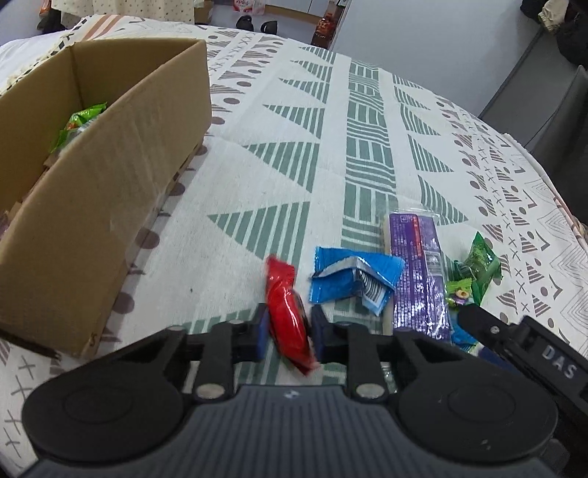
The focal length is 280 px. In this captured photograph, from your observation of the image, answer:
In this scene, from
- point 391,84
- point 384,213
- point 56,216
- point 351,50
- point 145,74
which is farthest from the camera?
point 351,50

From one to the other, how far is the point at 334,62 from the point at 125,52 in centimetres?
37.0

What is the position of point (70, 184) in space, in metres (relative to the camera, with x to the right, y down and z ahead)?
(-0.083, -0.023, 0.077)

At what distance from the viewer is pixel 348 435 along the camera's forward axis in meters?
0.045

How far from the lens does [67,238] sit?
8.2cm

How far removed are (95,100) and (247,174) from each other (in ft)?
0.562

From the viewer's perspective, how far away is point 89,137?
3.11 inches

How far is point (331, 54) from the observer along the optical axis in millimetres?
417

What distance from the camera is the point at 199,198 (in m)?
0.195

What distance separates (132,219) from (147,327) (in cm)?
6.4

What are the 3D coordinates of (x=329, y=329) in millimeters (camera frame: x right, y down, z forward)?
(16, 34, 106)

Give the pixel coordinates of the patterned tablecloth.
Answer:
(294, 147)

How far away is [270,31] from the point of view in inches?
55.59

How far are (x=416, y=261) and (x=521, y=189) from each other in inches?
14.44

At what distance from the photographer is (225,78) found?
11.67 inches

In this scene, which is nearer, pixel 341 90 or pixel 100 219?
pixel 100 219

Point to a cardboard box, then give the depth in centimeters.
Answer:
(110,177), 10.1 centimeters

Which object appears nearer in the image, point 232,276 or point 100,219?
point 100,219

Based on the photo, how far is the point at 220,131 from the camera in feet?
0.773

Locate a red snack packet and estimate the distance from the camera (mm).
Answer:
(287, 313), 136 mm
